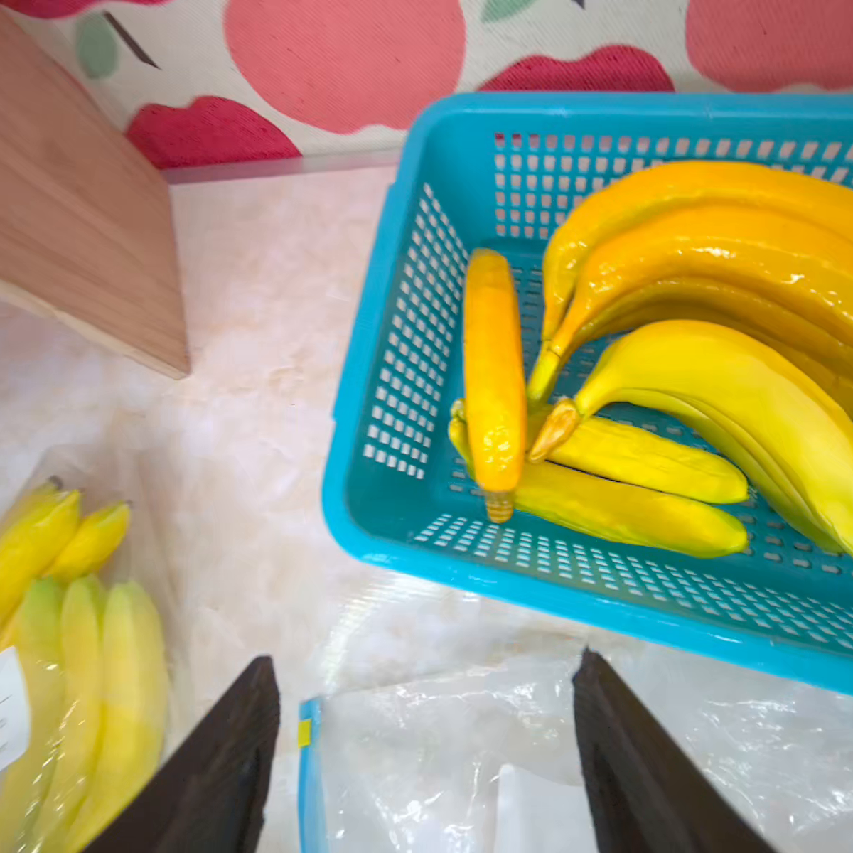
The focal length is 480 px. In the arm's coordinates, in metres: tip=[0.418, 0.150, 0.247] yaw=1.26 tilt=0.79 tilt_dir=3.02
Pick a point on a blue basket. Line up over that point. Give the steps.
Blue basket: at (385, 355)
Going straight down, the gripper lands at: (489, 606)
Error right in the image: about -0.049 m
Error up in the image: about 0.131 m
Image right, in the arm's axes = (cos(yaw), sin(yaw)) = (cos(1.26), sin(1.26)) = (0.306, 0.952)
Image up, in the arm's axes = (-sin(yaw), cos(yaw)) = (-0.952, 0.306)
Move = error right * image right + error up * image up = -0.049 * (0.306, 0.952) + 0.131 * (-0.952, 0.306) = (-0.140, -0.007) m
Goal = tip + move = (0.418, 0.150) + (-0.140, -0.007) = (0.278, 0.143) m
Length of the move = sqrt((-0.140)^2 + (-0.007)^2) = 0.140 m
Lined up before moving (within 0.02 m)? 0.140 >= 0.02, so no
